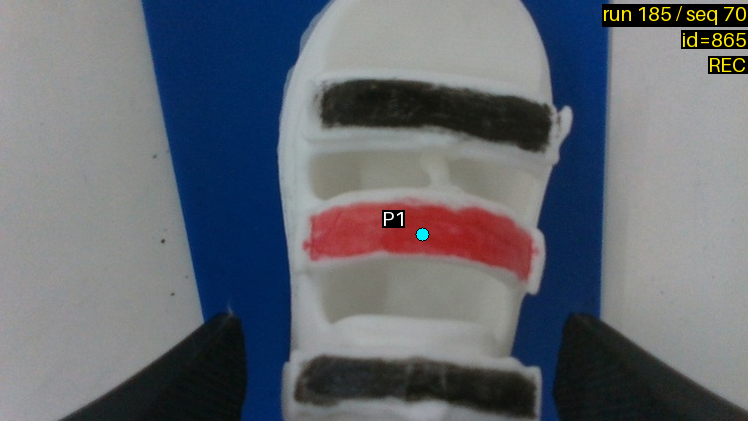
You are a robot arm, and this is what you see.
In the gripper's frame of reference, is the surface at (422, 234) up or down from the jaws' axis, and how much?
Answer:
In the wrist view, the vertical jog that puts the tool tip in line with the surface at (422, 234) is 3.7 cm up.
